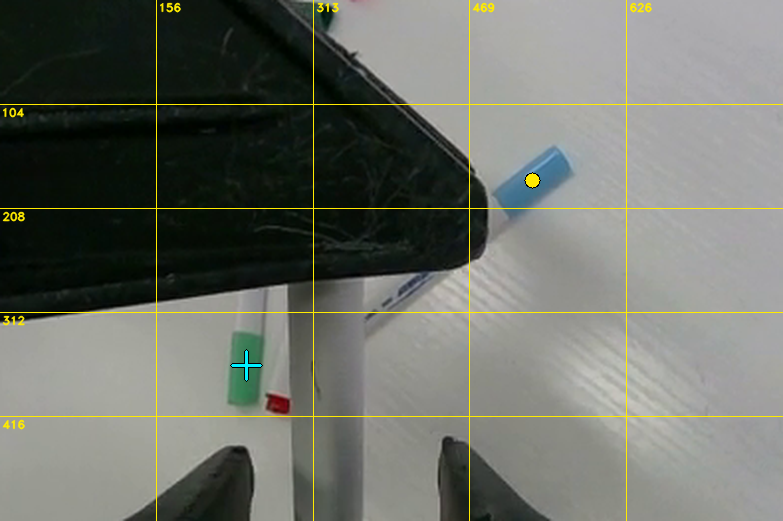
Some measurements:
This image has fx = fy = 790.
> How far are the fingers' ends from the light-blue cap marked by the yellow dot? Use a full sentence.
Right now, the light-blue cap marked by the yellow dot is 18.6 cm from the gripper tips.
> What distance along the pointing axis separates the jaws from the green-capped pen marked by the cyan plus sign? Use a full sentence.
Measured along the approach axis, the fingertips are short of the green-capped pen marked by the cyan plus sign by 13.0 cm.
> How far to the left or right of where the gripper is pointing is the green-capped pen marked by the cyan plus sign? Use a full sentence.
I need to move sideways to line up with the green-capped pen marked by the cyan plus sign, and the move is 4.6 cm left.
